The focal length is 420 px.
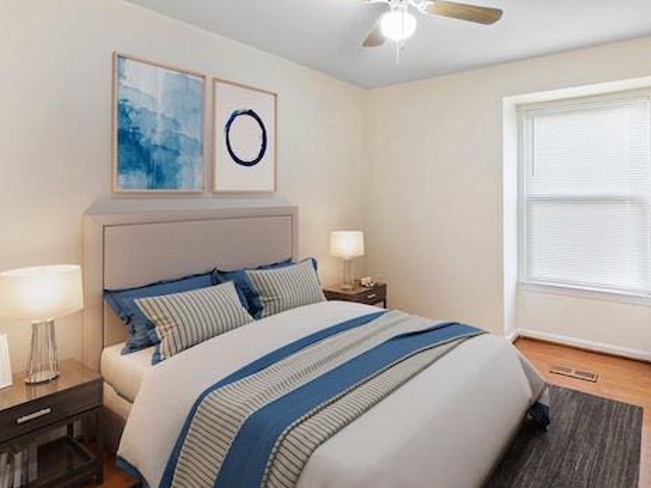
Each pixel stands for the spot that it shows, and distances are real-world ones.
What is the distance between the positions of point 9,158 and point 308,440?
2.16 meters

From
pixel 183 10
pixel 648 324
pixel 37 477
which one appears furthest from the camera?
pixel 648 324

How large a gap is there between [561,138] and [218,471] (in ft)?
12.8

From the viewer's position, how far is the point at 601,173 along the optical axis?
11.8ft

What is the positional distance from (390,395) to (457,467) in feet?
1.20

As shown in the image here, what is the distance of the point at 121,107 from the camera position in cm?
271

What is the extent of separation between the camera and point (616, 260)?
361 centimetres

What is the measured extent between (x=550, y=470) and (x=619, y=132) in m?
2.91

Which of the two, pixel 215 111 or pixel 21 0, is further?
pixel 215 111

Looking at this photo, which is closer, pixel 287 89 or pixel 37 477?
pixel 37 477

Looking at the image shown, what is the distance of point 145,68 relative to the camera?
9.16 feet

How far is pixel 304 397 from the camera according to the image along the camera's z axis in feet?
5.79

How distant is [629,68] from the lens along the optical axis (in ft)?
9.82

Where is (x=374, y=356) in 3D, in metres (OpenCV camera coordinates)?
(0.26, 0.57, 2.16)

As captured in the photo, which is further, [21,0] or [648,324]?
[648,324]

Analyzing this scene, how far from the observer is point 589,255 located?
3753 millimetres

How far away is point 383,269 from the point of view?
4637mm

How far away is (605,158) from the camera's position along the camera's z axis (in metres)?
3.57

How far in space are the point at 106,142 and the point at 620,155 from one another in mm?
4086

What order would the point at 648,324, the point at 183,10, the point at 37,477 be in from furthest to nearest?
1. the point at 648,324
2. the point at 183,10
3. the point at 37,477

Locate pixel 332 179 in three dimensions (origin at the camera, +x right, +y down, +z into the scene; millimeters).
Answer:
(84, -671, 4246)

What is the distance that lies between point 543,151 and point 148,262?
3.62 metres

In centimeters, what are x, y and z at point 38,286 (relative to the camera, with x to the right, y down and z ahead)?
(-134, 19, 210)
